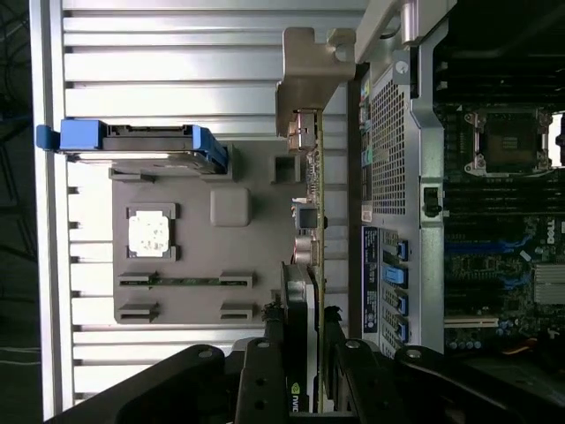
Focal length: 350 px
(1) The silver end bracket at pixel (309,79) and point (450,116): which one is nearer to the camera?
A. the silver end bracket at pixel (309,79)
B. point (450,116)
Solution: A
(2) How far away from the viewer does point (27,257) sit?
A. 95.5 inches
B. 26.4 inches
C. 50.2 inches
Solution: C
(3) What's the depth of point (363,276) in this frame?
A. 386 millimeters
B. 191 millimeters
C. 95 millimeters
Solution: A
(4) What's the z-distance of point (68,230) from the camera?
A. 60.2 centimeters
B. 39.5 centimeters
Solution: B
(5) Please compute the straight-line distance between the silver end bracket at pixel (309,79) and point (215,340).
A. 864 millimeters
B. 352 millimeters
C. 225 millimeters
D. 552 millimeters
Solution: B
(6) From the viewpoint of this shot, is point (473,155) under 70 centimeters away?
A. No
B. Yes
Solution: B
